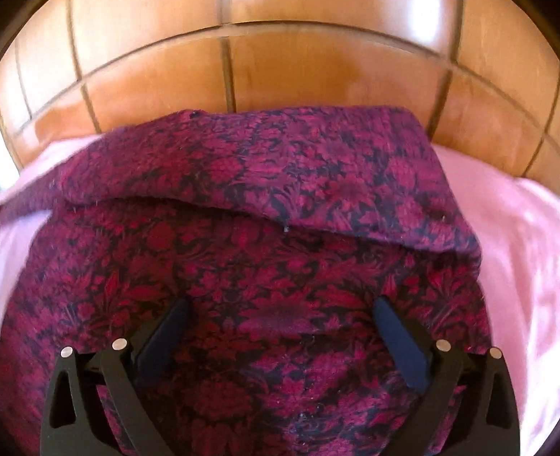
The spot at pixel <440, 90> lies at roughly 253 mm from the camera.
Measured in 3D, the distance from the spot at pixel <432, 83> to the spot at pixel <128, 74> is 559 mm.
Comparing the spot at pixel <289, 231> with the spot at pixel <362, 99>, the nearer to the camera is the spot at pixel <289, 231>.
From the look of it, the spot at pixel <239, 294> is 118 mm from the camera.
In the real scene, the spot at pixel <239, 294> and the spot at pixel <362, 99> are separated by 354 mm, point to point.
Of the spot at pixel <128, 74> and the spot at pixel <432, 83>, the lower depth value goes to the spot at pixel <432, 83>.
